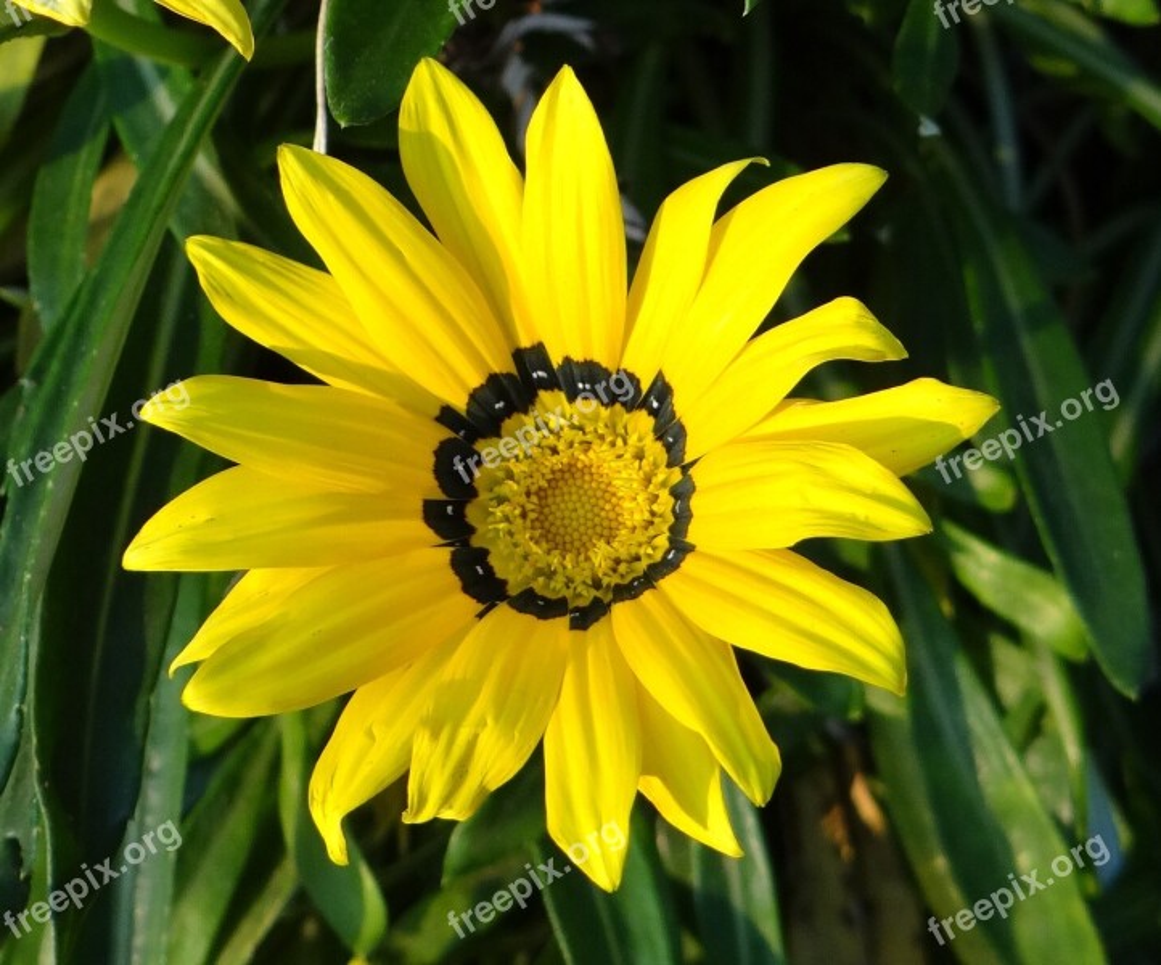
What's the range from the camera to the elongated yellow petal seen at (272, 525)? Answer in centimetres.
Around 16 centimetres.

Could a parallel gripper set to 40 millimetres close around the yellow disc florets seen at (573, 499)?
Yes.

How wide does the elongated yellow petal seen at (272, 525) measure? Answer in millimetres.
Around 7 millimetres.

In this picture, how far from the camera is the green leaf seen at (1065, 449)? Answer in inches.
Around 8 inches.

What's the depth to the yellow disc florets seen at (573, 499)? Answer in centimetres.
Around 19 centimetres.

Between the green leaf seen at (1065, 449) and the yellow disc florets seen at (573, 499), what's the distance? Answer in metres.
Around 0.05 metres.

